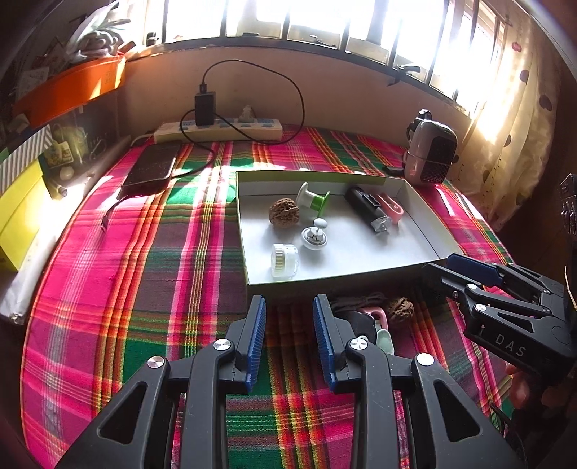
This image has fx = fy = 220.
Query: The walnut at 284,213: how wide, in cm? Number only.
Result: 3.0
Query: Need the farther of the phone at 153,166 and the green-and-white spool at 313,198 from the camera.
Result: phone
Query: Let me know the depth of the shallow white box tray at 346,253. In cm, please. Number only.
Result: 22.0
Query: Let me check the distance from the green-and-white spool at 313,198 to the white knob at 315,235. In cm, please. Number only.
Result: 5.0
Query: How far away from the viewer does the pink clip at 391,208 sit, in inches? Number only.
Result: 10.1
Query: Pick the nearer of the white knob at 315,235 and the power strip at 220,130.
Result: white knob
